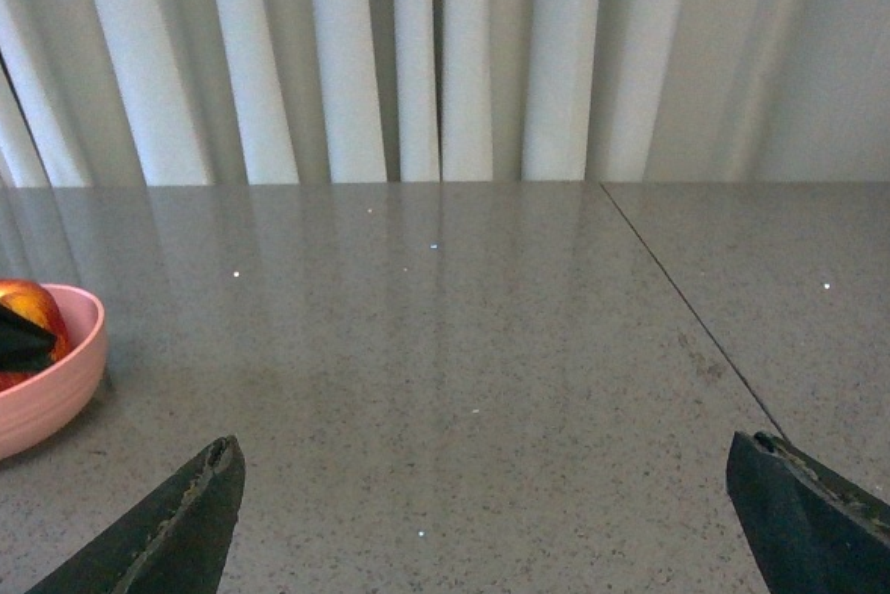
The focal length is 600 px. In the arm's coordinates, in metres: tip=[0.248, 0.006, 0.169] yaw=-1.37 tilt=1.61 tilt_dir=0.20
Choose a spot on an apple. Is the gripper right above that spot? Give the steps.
Apple: pixel (18, 309)
Going straight down, the gripper lands: below the picture
Error right in the picture: about -0.242 m
Error up in the picture: about 0.228 m
Picture right, in the arm's axes = (cos(yaw), sin(yaw)) = (cos(-1.37), sin(-1.37)) = (0.199, -0.980)
Picture up, in the arm's axes = (-sin(yaw), cos(yaw)) = (0.980, 0.199)
Move = error right * picture right + error up * picture up = -0.242 * (0.199, -0.980) + 0.228 * (0.980, 0.199) = (0.175, 0.283) m
Target = tip + move = (0.248, 0.006) + (0.175, 0.283) = (0.423, 0.289) m
Distance to move = sqrt(0.175^2 + 0.283^2) = 0.333 m
Lined up (within 0.02 m)? 0.333 >= 0.02, so no
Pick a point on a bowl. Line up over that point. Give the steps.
Bowl: pixel (26, 389)
Going straight down, the gripper lands: below the picture
Error right in the picture: about -0.204 m
Error up in the picture: about 0.164 m
Picture right, in the arm's axes = (cos(yaw), sin(yaw)) = (cos(-1.37), sin(-1.37)) = (0.199, -0.980)
Picture up, in the arm's axes = (-sin(yaw), cos(yaw)) = (0.980, 0.199)
Move = error right * picture right + error up * picture up = -0.204 * (0.199, -0.980) + 0.164 * (0.980, 0.199) = (0.120, 0.233) m
Target = tip + move = (0.248, 0.006) + (0.120, 0.233) = (0.368, 0.239) m
Distance to move = sqrt(0.120^2 + 0.233^2) = 0.262 m
Lined up to begin with (within 0.02 m)? 0.262 >= 0.02, so no
